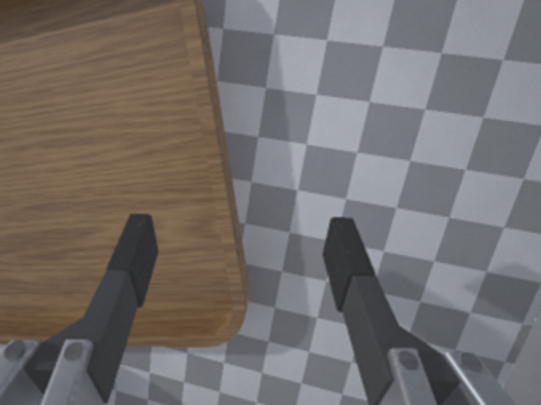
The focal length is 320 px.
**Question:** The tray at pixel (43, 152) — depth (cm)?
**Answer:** 16.7 centimetres.

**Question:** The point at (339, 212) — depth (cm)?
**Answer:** 17.1 centimetres.

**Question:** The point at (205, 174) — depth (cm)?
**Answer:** 16.6 centimetres.

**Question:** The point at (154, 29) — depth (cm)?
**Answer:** 14.1 centimetres.

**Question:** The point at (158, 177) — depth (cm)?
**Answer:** 16.8 centimetres.

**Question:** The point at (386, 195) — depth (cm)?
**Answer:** 16.6 centimetres.

